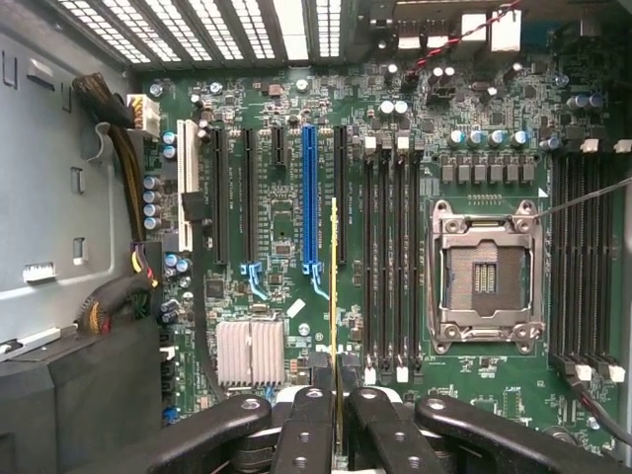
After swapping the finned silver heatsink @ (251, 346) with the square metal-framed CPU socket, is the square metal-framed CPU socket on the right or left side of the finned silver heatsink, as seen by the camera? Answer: left
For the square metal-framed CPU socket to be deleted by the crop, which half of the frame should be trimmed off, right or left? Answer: right
